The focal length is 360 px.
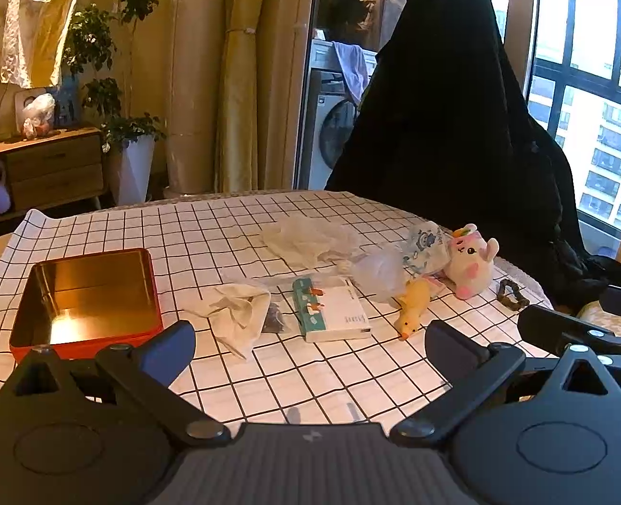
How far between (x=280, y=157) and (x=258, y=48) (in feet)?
2.015

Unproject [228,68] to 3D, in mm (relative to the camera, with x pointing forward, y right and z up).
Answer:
(1617, -417, 922)

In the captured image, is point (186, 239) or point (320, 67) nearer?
point (186, 239)

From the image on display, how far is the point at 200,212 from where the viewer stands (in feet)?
2.482

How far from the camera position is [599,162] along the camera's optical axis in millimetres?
1943

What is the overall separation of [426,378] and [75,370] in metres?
0.402

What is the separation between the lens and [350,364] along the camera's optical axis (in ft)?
1.374

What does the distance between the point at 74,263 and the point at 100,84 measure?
160.3cm

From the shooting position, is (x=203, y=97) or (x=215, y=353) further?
(x=203, y=97)

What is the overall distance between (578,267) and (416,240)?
1.815 ft

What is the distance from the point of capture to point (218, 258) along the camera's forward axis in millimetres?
599

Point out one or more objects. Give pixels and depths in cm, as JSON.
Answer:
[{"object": "open red tin", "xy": [84, 297], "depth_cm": 46.0}, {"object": "yellow rubber duck", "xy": [412, 307], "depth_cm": 49.5}, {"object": "wooden sideboard", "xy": [27, 166], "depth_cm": 130.0}, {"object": "small dark clip", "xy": [511, 294], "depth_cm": 57.2}, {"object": "potted plant", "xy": [94, 37], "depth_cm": 128.9}, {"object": "checked tablecloth", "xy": [227, 223], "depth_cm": 71.9}]

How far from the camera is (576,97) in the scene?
1895 mm

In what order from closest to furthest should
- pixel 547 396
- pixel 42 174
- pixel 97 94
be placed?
pixel 547 396 → pixel 42 174 → pixel 97 94

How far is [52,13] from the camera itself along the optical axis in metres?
1.187

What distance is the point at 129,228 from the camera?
661mm

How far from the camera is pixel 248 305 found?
43.9 centimetres

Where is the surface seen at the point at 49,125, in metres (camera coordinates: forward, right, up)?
(1.416, -1.350, 0.637)
